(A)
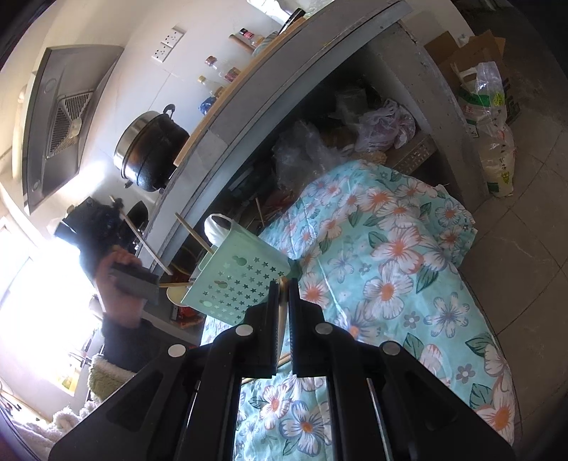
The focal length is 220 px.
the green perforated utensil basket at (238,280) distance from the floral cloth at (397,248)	24.5 cm.
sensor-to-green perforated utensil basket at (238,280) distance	34.8 cm.
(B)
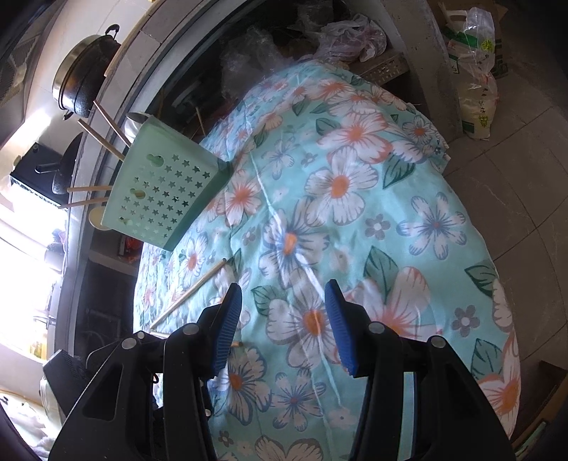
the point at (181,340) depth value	6.9 cm.
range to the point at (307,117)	22.1 cm.
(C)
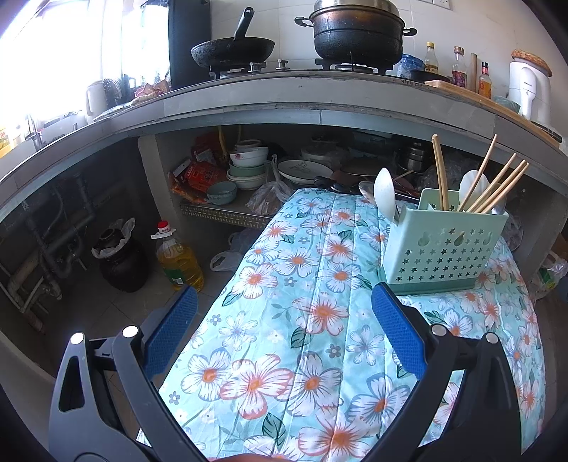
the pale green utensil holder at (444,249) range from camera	22.6 cm.
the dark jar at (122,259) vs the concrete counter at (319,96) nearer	The concrete counter.
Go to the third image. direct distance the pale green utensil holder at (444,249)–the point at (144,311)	105.2 cm.
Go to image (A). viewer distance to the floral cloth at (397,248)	23.8 cm.
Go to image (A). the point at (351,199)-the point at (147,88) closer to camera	The point at (351,199).
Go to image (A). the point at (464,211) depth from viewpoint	35.8 cm.
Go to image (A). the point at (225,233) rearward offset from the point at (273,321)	24.7 cm.
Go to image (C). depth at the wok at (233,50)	48.3 cm.
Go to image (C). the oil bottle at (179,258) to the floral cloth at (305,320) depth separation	51.0 cm.
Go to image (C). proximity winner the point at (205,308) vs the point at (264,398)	The point at (264,398).
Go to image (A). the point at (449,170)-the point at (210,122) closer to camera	The point at (210,122).
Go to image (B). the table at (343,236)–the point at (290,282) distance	5.0 cm.
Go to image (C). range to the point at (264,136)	104.7 cm.
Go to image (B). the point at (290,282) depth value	15.6 cm.
